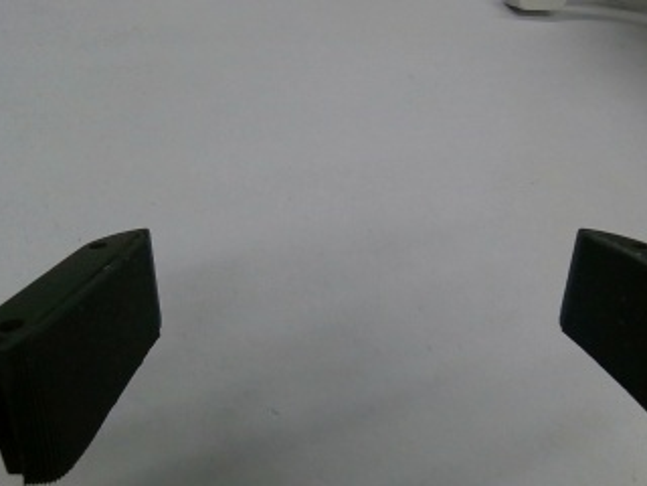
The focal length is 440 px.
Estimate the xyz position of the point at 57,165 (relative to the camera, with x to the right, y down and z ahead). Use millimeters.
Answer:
(-96, -28, 160)

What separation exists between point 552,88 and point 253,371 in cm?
21.3

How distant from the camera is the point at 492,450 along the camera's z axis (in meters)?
0.13

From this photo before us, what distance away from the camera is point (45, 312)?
62mm

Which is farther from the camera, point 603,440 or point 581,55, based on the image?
point 581,55

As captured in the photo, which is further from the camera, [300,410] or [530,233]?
[530,233]

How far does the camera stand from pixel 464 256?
16.6 cm

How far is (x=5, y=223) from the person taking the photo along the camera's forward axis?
145mm

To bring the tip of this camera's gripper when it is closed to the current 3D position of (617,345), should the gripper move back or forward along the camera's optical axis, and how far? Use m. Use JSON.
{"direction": "back", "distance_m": 0.030}

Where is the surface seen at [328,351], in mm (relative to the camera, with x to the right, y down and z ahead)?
(2, 34, 140)

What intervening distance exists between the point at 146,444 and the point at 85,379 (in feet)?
0.20

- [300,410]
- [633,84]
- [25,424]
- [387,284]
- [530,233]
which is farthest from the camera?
[633,84]

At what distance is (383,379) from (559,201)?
11.7cm

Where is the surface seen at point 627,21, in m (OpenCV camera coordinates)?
(0.205, -0.149, 0.289)

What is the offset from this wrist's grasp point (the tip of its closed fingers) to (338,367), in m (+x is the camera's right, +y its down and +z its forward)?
(-0.007, 0.031, 0.024)

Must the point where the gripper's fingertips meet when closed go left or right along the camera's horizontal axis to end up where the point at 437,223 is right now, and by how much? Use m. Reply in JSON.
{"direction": "right", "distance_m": 0.033}

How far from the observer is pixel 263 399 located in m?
0.13

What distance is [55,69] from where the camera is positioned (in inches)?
7.20

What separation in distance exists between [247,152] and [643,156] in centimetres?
19.4

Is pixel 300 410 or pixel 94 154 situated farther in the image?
pixel 94 154

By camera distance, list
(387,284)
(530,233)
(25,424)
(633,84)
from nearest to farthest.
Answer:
(25,424) < (387,284) < (530,233) < (633,84)

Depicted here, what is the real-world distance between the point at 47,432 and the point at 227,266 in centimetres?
9.1

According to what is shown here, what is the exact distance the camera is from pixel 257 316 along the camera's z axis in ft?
0.47

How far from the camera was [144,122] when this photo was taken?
176 millimetres

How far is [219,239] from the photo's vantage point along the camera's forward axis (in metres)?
0.15

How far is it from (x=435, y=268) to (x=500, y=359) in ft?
0.12

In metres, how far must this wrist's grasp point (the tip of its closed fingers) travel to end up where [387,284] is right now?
0.04
